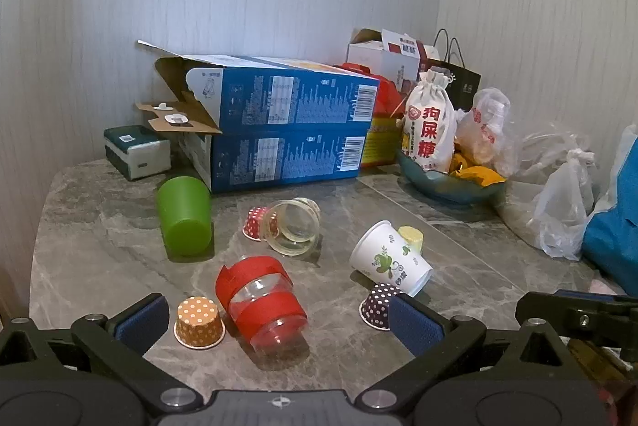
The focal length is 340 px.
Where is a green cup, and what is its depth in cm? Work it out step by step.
Position in the image: (182, 198)
Edge pixels: (160, 221), (210, 210)
Apparent span = sqrt((210 - 160)**2 + (221 - 210)**2) = 51 px
True span ~ 6.3 cm
Distance from the camera = focal length * true span / apparent span = 340 * 6.3 / 51 = 42.0 cm
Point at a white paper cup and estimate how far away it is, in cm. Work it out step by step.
Position in the image: (382, 256)
Edge pixels: (373, 281), (409, 245)
Apparent span = sqrt((409 - 373)**2 + (281 - 245)**2) = 51 px
True span ~ 5.7 cm
Distance from the camera = focal length * true span / apparent span = 340 * 5.7 / 51 = 38.0 cm
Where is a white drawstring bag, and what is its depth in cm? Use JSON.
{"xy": [428, 138], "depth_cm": 56.8}
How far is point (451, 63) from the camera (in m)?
0.943
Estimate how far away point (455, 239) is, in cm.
50.7
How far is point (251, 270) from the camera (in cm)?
29.5
